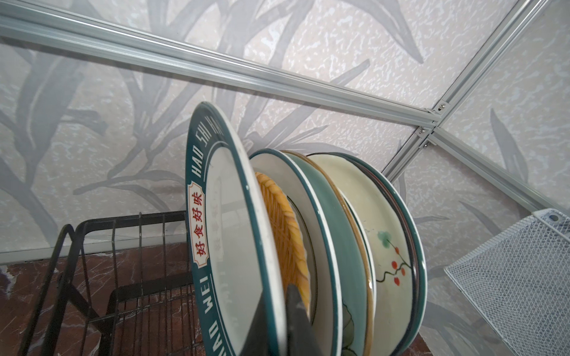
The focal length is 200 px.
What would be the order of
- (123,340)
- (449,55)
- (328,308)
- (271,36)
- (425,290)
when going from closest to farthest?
(328,308)
(425,290)
(271,36)
(123,340)
(449,55)

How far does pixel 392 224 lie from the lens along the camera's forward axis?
0.151 metres

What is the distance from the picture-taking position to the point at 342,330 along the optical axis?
0.107 meters

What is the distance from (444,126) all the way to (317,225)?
58.4 cm

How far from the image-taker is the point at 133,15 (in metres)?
0.237

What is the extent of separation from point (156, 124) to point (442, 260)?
0.714 meters

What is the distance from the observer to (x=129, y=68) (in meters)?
0.268

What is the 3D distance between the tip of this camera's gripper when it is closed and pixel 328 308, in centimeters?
3.4

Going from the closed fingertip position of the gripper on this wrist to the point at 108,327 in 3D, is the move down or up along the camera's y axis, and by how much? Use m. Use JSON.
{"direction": "down", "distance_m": 0.162}

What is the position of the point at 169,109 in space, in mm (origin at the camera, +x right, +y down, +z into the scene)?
(-173, -103, 319)

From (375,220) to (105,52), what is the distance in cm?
31.9

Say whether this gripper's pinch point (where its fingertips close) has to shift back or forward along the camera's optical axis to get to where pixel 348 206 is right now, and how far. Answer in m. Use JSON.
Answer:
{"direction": "forward", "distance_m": 0.034}

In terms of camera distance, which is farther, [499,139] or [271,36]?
[499,139]

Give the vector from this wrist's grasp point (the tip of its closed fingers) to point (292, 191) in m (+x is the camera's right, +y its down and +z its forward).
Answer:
(0.009, -0.042, 0.053)

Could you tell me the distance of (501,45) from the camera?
1.338 feet

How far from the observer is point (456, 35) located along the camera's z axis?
0.395 meters

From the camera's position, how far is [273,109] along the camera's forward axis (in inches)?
14.94

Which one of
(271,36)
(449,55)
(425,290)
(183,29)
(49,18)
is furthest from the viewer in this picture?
(449,55)

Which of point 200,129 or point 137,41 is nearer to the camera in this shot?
point 200,129

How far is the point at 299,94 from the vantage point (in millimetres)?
327

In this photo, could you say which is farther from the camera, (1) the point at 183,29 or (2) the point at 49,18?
(1) the point at 183,29

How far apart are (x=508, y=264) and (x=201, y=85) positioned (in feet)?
2.102

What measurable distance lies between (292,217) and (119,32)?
26.3 centimetres

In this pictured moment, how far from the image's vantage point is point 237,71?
0.919ft

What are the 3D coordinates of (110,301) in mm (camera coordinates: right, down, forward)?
(-261, 178, 311)

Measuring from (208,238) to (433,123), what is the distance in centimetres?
58.5

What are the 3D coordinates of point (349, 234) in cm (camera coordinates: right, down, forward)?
(4.3, 3.1, 12.0)
